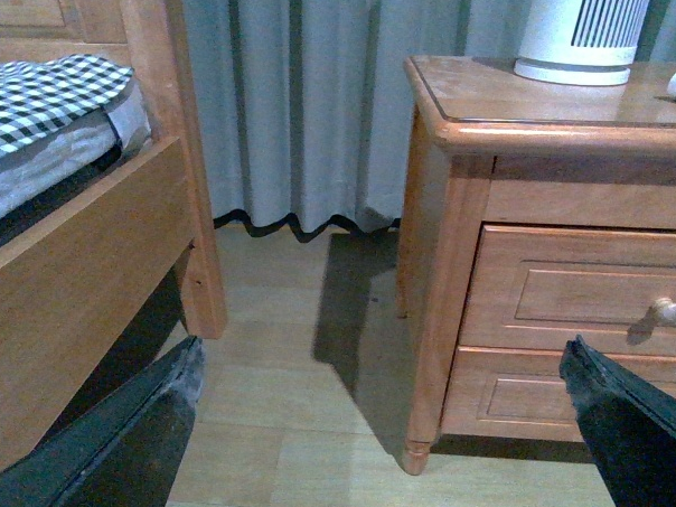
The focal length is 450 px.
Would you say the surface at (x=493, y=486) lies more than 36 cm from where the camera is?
yep
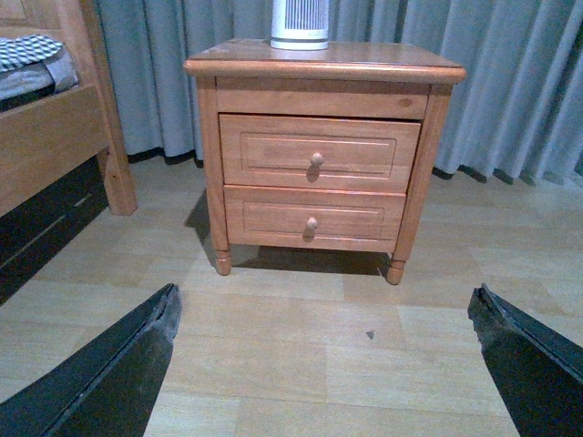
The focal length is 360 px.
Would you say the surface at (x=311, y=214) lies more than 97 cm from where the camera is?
nope
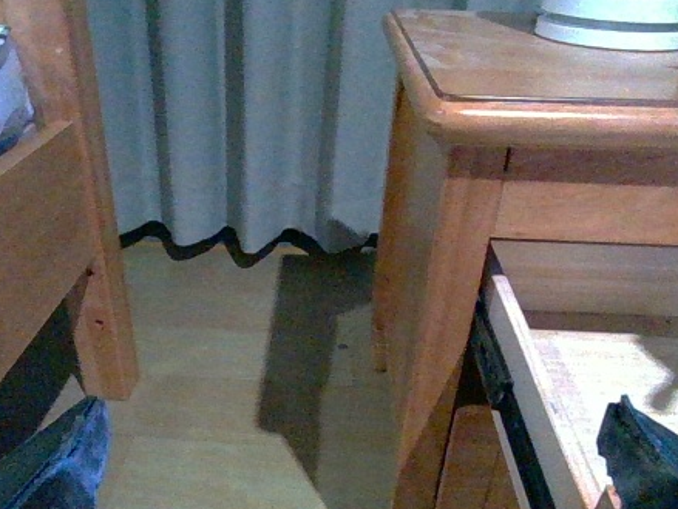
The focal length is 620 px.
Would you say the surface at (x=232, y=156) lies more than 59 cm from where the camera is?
yep
